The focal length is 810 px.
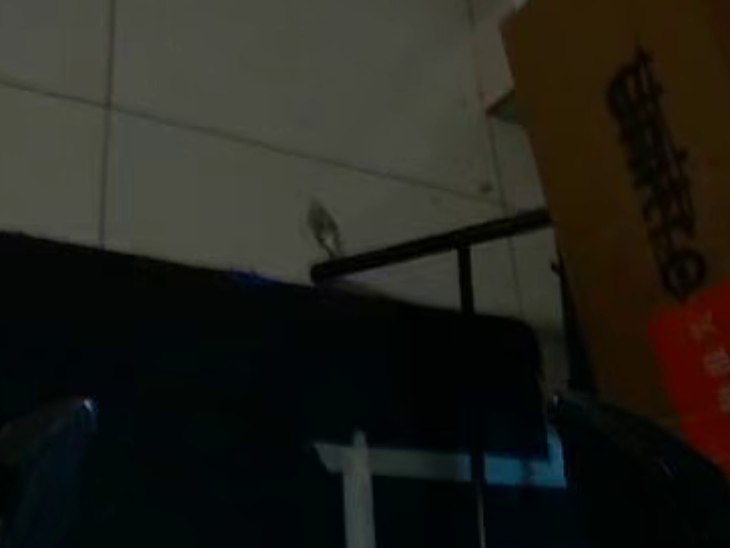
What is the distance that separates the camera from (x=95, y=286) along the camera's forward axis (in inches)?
31.81

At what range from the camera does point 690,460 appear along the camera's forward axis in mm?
89

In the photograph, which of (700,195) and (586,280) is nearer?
(700,195)

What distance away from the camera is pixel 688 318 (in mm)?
477

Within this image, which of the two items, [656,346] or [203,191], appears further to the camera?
[203,191]

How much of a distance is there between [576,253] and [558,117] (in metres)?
0.094

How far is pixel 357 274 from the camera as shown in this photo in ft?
3.265

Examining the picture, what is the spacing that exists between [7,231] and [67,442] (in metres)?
0.762

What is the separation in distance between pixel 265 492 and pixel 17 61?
1.775 feet

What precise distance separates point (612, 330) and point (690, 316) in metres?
0.054

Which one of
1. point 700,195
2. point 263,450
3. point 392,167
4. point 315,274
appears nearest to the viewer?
point 700,195

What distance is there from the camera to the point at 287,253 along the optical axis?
0.949m

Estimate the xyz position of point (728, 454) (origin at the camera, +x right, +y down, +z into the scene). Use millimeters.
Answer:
(192, 97, 454)

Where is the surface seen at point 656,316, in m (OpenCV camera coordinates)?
(0.168, 0.026, 0.494)

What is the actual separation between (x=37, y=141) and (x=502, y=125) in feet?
2.219

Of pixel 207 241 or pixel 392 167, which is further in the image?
pixel 392 167

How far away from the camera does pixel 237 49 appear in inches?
40.15

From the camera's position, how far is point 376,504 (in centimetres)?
87.0

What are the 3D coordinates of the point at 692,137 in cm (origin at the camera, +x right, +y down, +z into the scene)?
(18.1, -7.5, 48.0)

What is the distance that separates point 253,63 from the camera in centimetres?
102.5

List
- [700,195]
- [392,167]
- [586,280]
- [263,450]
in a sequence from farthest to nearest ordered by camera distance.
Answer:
[392,167], [263,450], [586,280], [700,195]

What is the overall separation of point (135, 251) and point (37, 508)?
801 mm

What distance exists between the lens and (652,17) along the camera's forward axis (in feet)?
1.661
